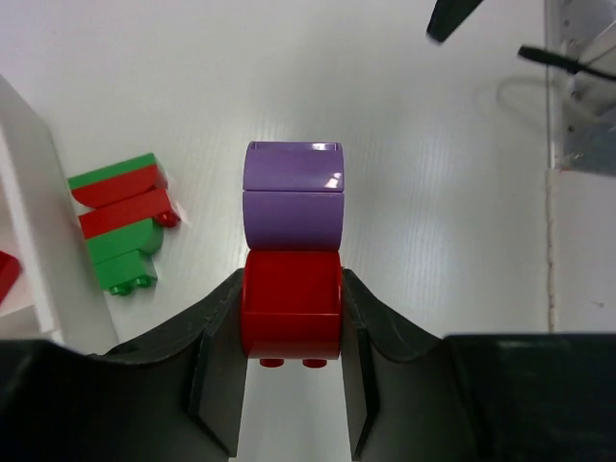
Between the red brick at <292, 314> and the purple brick at <291, 196>, what's the distance? Use a full sentence. A string stretched from the red brick at <292, 314> to the purple brick at <291, 196> would measure 1.5 in.
What's the camera's distance to the green-and-red bricks at <120, 224>? Use a full sentence. Relative to the camera, the green-and-red bricks at <120, 224> sits at a depth of 10.6 in.
How far is the table at <433, 192> away from point <349, 346>? Use a full sentence. Between the table at <433, 192> and point <349, 346>, the distance is 10.4 in.
In this picture, how far from the camera is point <352, 168>? Use a full sentence. The estimated depth of point <352, 168> from the camera is 13.0 in.
how far away is point <147, 320> from the camera in this shot
Use a full sentence. Relative to the camera, point <147, 320> sits at a depth of 11.2 in.
